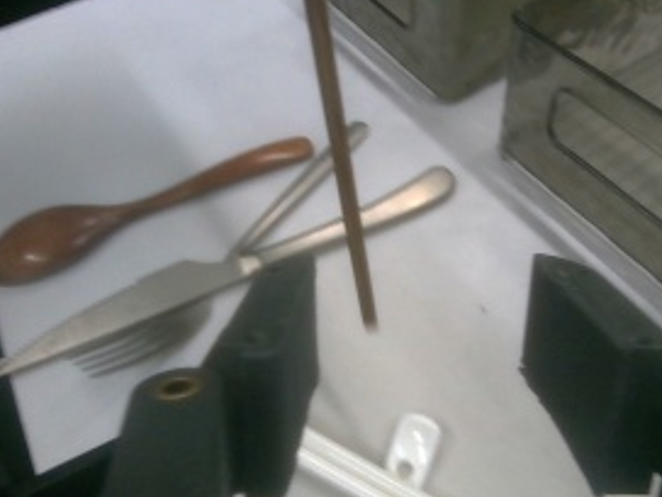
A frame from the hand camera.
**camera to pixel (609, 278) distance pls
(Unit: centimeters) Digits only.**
23

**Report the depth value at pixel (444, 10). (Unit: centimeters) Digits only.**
26

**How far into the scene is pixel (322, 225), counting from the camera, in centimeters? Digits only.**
26

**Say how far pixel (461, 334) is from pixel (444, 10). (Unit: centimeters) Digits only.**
16

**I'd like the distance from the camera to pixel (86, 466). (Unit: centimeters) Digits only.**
6

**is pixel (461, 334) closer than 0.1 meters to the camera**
no

